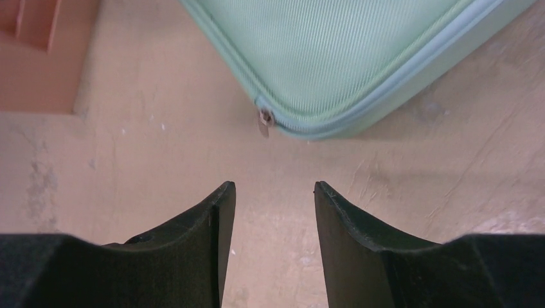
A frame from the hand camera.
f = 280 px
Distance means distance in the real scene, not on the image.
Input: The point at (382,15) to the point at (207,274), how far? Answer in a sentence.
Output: From the point at (382,15) to the point at (207,274) it is 0.135 m.
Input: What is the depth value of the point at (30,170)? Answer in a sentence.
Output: Along the camera's viewing axis, the point at (30,170) is 0.467 m out.
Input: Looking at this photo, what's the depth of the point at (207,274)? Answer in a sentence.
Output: The range from the camera to the point at (207,274) is 0.090 m.
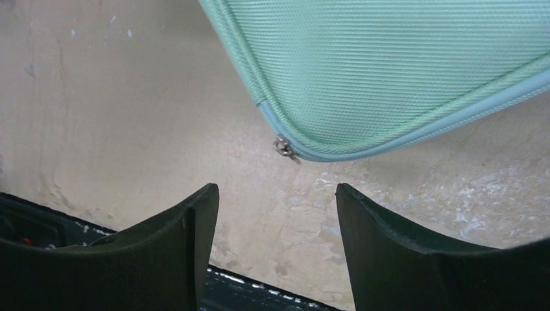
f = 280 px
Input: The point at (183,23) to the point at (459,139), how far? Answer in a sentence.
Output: From the point at (183,23) to the point at (459,139) it is 0.240 m.
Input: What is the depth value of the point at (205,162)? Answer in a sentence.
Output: Along the camera's viewing axis, the point at (205,162) is 0.276 m out.
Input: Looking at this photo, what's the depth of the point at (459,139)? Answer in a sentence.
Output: The range from the camera to the point at (459,139) is 0.201 m.
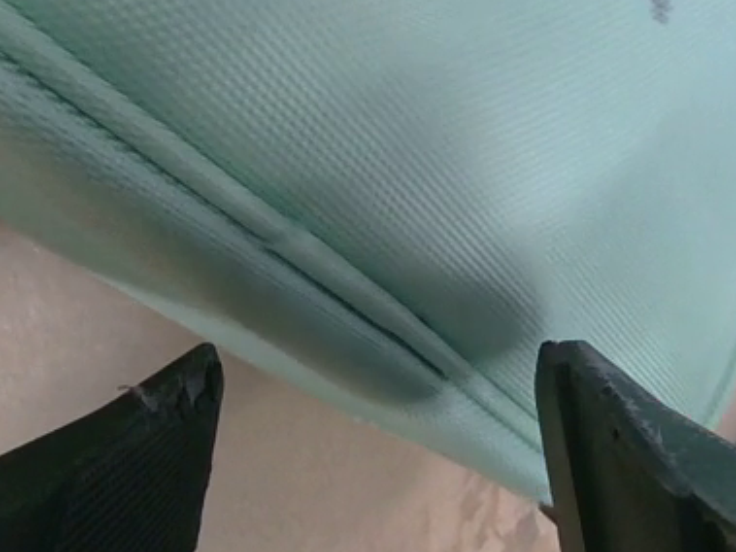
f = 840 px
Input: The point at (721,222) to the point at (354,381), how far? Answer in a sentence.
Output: From the point at (721,222) to the point at (354,381) it is 0.116 m.
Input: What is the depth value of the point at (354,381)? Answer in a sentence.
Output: Along the camera's viewing axis, the point at (354,381) is 0.135 m out.
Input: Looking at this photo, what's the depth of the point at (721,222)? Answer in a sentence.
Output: The range from the camera to the point at (721,222) is 0.201 m.
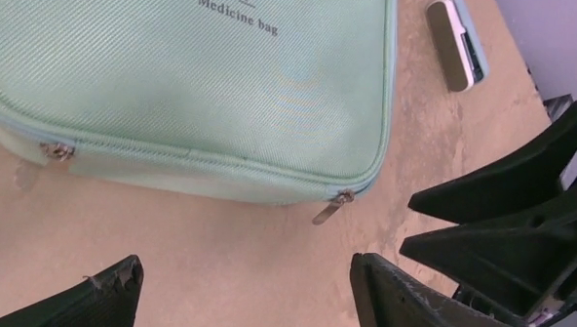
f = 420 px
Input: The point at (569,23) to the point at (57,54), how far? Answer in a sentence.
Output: From the point at (569,23) to the point at (57,54) it is 0.650 m.
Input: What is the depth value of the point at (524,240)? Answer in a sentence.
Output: Along the camera's viewing axis, the point at (524,240) is 0.225 m out.
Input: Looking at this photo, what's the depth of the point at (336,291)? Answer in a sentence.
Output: The range from the camera to the point at (336,291) is 0.381 m.
